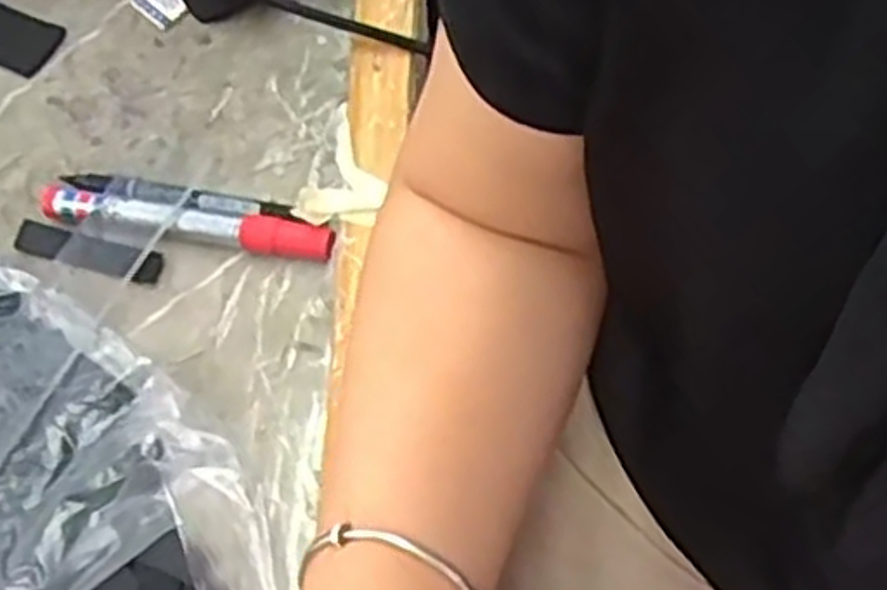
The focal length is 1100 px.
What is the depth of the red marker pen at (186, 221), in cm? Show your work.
Edges: (38, 205), (335, 239)
Real size across the line of sight ≈ 13.1 cm
Apparent size = √((335 - 38)² + (239 - 205)²) = 299 px
Distance = focal length · real size / apparent size = 1100 · 13.1 / 299 = 48.2 cm
